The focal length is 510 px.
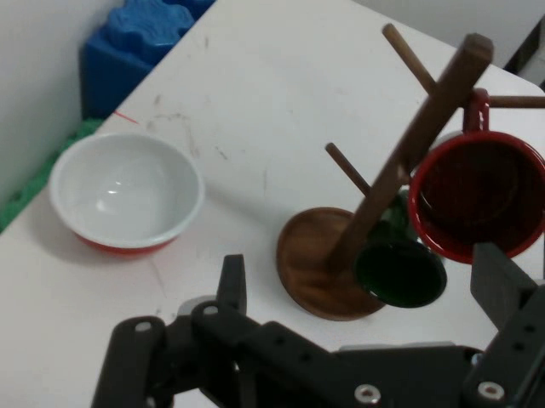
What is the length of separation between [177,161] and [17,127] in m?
0.341

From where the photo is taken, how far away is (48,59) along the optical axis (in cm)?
74.7

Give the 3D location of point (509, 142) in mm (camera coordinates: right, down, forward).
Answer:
(163, -42, 358)

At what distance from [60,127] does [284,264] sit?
510mm

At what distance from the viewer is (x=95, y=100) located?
2.891 feet

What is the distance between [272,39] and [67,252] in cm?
47.1

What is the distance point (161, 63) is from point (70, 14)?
15.9 cm

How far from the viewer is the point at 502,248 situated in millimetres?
390

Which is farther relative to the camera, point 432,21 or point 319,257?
point 432,21

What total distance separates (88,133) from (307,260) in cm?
49.7

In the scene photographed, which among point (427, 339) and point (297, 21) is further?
point (297, 21)

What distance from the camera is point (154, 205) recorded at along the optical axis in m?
0.556

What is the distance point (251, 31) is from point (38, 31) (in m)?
0.306

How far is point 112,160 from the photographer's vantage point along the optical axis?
549 mm

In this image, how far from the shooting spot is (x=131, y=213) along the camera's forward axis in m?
0.548

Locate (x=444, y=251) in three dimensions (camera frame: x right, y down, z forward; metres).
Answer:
(0.127, 0.036, 0.384)

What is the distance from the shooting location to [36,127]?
2.608ft

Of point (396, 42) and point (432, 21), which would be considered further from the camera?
point (432, 21)

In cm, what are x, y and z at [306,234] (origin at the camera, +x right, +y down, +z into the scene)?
(3.9, 3.6, 59.0)

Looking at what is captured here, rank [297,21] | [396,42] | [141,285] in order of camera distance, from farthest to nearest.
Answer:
[297,21] > [141,285] > [396,42]

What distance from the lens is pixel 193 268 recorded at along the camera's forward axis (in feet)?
1.805

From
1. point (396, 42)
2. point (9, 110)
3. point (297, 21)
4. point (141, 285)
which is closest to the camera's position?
point (396, 42)

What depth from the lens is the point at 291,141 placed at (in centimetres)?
69.7
